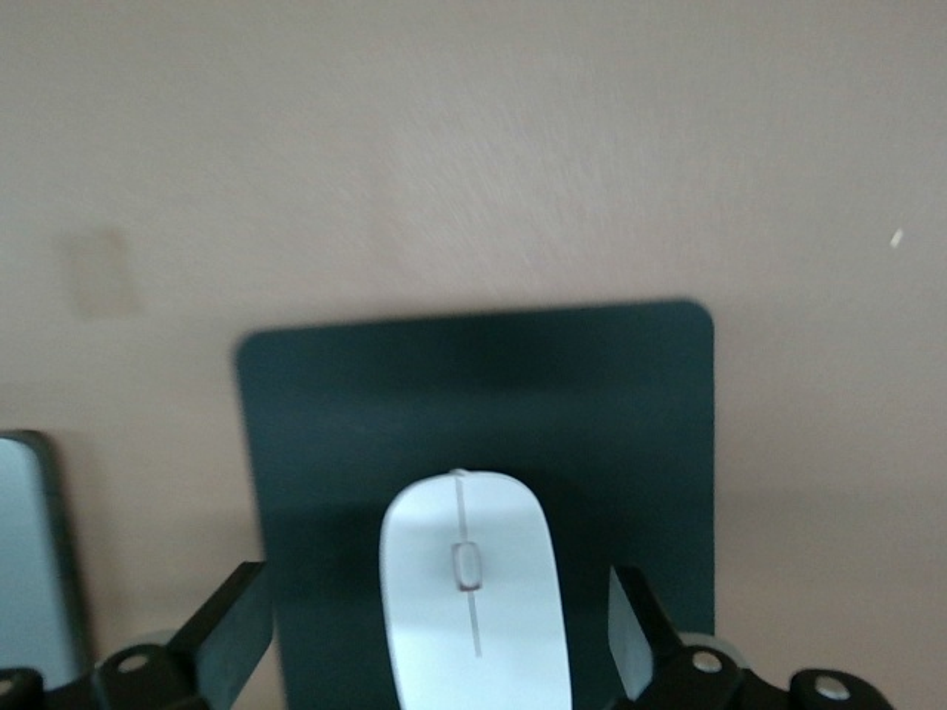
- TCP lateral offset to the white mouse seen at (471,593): Right 0.8cm
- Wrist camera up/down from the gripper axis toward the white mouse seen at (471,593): Down
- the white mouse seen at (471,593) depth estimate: 18.7cm
